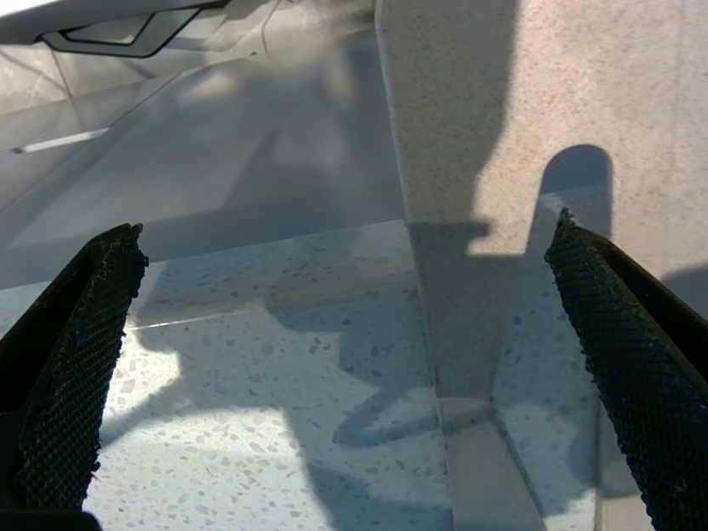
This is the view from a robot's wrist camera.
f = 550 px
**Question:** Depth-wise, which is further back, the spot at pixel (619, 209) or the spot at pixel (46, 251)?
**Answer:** Farther: the spot at pixel (46, 251)

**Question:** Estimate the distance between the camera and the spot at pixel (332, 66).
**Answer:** The spot at pixel (332, 66) sits about 59.4 cm away.

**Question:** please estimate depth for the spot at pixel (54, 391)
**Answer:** Looks like 7.5 cm.

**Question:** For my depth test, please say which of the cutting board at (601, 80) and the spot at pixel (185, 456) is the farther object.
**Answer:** My answer is the spot at pixel (185, 456).

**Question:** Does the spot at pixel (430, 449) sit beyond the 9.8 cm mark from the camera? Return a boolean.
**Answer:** True

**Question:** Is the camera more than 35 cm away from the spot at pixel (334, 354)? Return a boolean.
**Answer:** False

